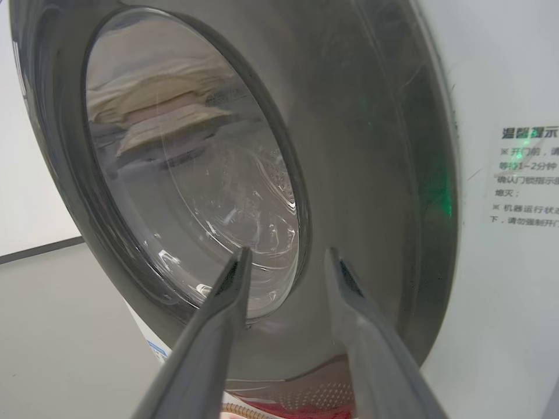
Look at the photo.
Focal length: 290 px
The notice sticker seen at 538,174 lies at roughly 137 millimetres from the camera.
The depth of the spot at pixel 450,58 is 145 millimetres.
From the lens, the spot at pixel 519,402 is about 191 millimetres away.
